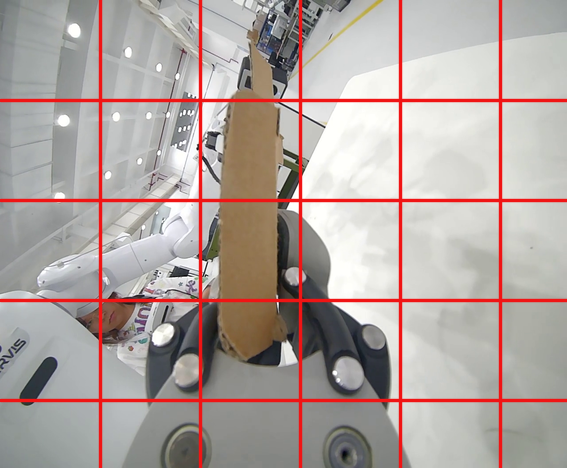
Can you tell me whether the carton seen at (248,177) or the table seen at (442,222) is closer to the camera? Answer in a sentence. From the camera's viewpoint, the closer of the carton seen at (248,177) and the table seen at (442,222) is the carton.
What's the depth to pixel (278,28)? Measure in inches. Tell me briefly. Pixel (278,28) has a depth from the camera of 153.4 in.
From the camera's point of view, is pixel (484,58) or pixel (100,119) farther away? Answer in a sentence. Between pixel (100,119) and pixel (484,58), the more distant from the lens is pixel (100,119).
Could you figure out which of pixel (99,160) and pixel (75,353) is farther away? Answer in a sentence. As for pixel (99,160) and pixel (75,353), the farther away is pixel (99,160).
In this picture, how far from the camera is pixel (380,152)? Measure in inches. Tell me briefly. The camera sees pixel (380,152) at a depth of 14.0 in.
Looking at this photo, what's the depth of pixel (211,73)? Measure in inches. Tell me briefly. The camera sees pixel (211,73) at a depth of 220.2 in.
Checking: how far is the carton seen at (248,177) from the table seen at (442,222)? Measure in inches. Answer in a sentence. Going straight from the carton seen at (248,177) to the table seen at (442,222) covers 9.6 in.
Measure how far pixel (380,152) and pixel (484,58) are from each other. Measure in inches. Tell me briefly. Pixel (380,152) and pixel (484,58) sit about 6.7 in from each other.
